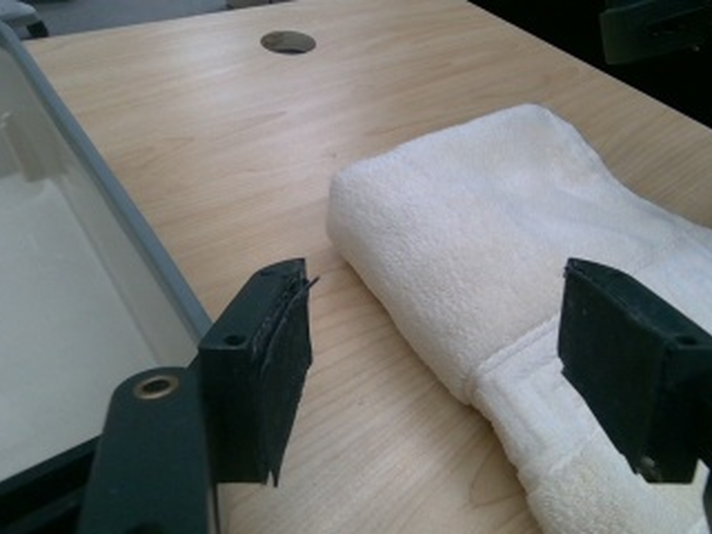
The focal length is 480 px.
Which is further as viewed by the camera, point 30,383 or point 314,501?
point 30,383

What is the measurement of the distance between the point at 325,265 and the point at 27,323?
139 millimetres

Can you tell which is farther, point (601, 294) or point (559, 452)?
point (559, 452)

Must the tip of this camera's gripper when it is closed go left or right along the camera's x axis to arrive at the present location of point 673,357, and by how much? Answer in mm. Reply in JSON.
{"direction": "right", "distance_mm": 28}

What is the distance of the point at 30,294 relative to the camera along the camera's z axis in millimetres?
233

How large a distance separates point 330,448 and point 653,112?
404 millimetres

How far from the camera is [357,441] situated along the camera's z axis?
0.653 ft

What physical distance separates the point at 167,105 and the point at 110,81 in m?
0.06

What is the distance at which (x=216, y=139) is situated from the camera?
0.34 m

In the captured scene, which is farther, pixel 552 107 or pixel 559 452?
pixel 552 107

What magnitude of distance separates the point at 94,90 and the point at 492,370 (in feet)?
1.14

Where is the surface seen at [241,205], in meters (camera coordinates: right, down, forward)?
(-0.067, -0.036, 0.291)

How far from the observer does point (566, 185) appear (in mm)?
261

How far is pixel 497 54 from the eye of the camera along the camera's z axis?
46.3 cm

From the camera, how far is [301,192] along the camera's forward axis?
0.30m

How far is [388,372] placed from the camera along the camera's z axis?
221mm

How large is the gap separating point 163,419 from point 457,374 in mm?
143

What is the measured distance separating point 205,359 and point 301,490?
136 millimetres

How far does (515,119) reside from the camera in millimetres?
276

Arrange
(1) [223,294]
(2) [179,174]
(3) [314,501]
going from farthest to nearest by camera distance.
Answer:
(2) [179,174] → (1) [223,294] → (3) [314,501]

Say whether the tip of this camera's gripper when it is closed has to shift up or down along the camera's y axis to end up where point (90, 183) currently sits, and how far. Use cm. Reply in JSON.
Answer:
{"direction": "up", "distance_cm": 3.8}

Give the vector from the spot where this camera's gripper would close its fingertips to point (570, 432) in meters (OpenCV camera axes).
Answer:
(0.059, 0.051, 0.053)

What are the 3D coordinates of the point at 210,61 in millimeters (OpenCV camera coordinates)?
(-120, -171, 407)

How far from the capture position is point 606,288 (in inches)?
3.26

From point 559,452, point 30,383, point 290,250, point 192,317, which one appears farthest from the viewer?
point 290,250

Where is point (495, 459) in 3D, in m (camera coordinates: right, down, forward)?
(0.058, 0.080, 0.197)

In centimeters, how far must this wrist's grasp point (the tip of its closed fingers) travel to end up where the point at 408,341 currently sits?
10.8
